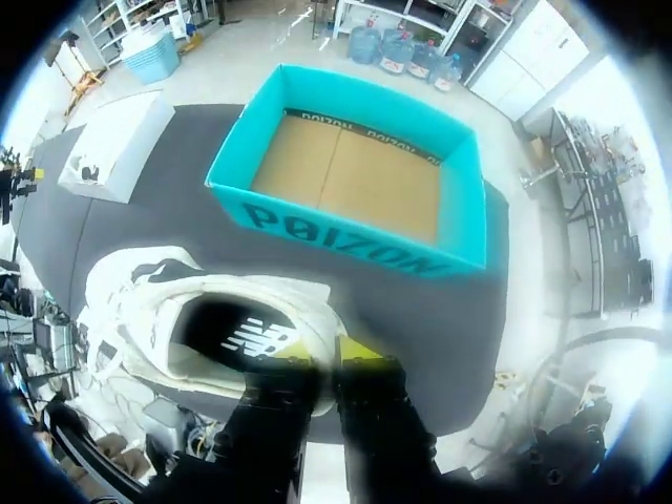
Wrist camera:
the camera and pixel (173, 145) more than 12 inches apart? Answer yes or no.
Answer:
yes
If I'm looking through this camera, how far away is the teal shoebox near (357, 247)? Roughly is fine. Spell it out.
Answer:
thirteen inches
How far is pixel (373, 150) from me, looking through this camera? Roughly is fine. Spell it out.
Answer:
seventeen inches
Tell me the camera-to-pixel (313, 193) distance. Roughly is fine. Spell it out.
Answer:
sixteen inches
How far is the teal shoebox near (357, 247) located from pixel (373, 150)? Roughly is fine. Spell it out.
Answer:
ten inches
